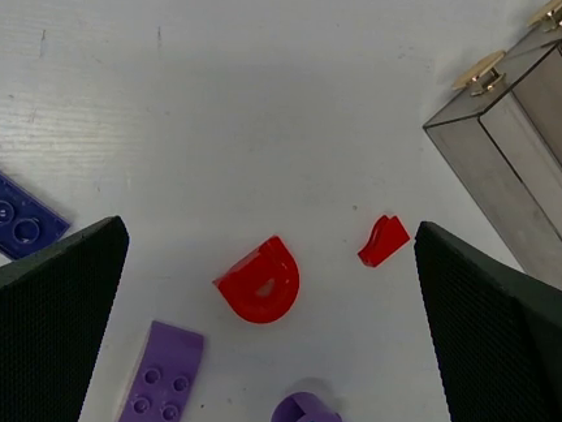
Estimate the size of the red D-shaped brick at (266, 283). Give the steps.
Actual size: about 4.6 cm
Endpoints: (233, 309), (294, 263)
Size in pixels = sqrt((294 - 233)^2 + (309 - 263)^2) = 76 px
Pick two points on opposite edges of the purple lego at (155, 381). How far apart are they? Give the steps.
Actual size: about 3.1 cm
Endpoints: (135, 374), (189, 394)
Size in pixels = sqrt((189 - 135)^2 + (394 - 374)^2) = 58 px
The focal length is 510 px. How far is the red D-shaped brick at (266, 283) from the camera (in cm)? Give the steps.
Depth = focal length * actual size / size in pixels = 510 * 4.6 / 76 = 30.9 cm
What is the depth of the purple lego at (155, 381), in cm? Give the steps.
Depth = focal length * actual size / size in pixels = 510 * 3.1 / 58 = 27.3 cm
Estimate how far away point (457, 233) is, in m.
0.35
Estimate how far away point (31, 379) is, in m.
0.10
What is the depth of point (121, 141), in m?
0.29
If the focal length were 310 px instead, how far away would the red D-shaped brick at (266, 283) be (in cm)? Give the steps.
Depth = focal length * actual size / size in pixels = 310 * 4.6 / 76 = 18.8 cm
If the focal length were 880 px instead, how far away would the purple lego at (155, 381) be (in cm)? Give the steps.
Depth = focal length * actual size / size in pixels = 880 * 3.1 / 58 = 47.0 cm
